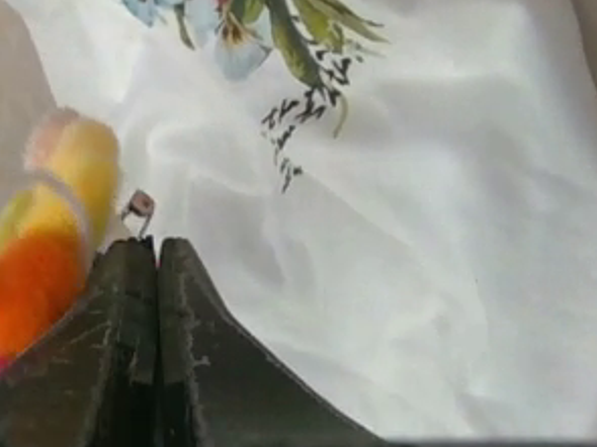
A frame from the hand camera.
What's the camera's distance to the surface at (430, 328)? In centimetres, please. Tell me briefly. Looks like 31.2 cm.
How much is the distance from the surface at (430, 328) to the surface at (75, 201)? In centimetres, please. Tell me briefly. Around 20.3 cm, point to point.
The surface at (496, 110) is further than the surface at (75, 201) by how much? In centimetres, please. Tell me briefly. Something like 12.3 cm.
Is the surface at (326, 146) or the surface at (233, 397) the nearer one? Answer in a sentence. The surface at (233, 397) is closer.
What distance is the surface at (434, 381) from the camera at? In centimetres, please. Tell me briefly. Roughly 31.8 cm from the viewpoint.
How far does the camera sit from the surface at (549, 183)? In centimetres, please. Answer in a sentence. That's 23.8 cm.
